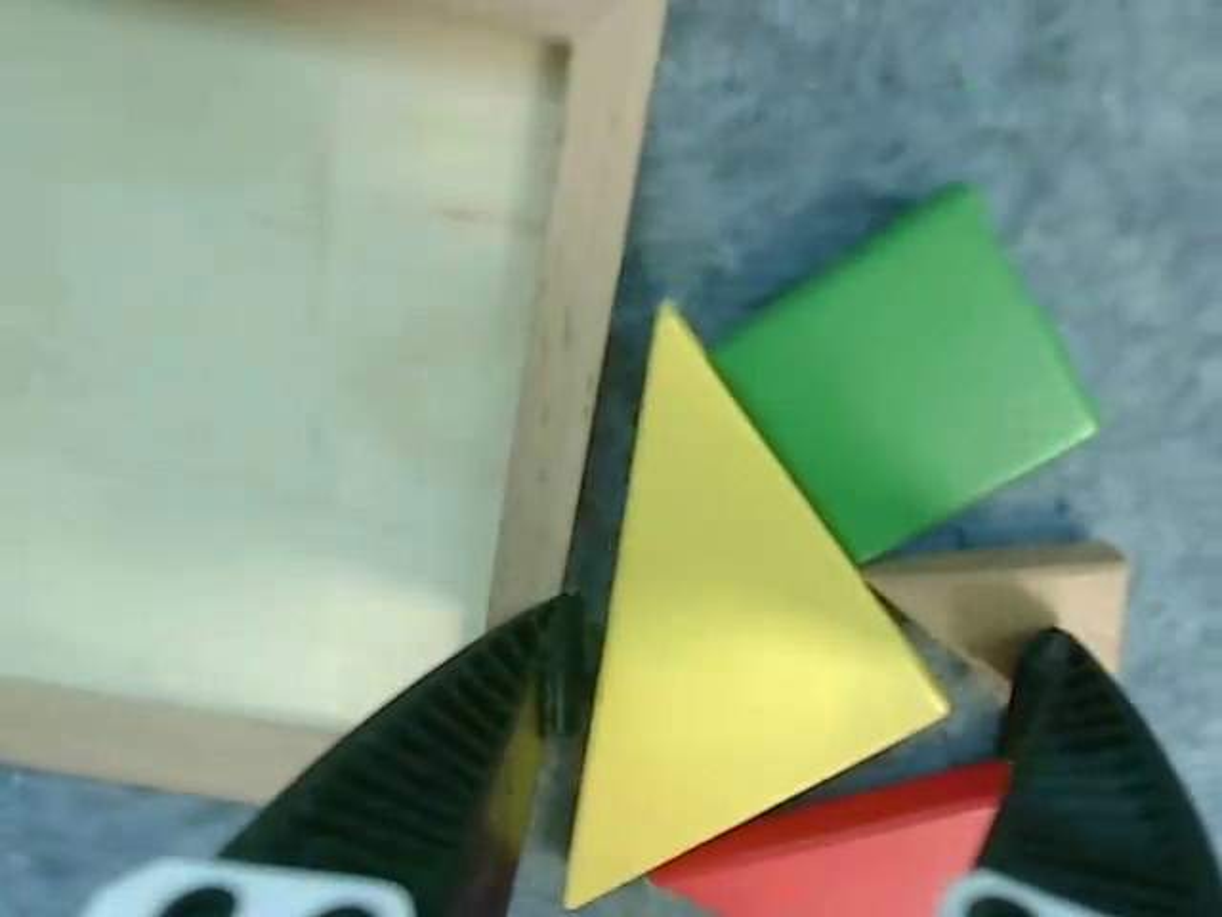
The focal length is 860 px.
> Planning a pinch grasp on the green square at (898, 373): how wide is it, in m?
roughly 0.034 m
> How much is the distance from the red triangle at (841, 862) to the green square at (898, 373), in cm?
roughly 7.4 cm
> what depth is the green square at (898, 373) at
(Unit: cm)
roughly 10.4 cm
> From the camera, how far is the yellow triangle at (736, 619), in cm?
roughly 11.5 cm
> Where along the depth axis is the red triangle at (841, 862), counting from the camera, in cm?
roughly 12.8 cm
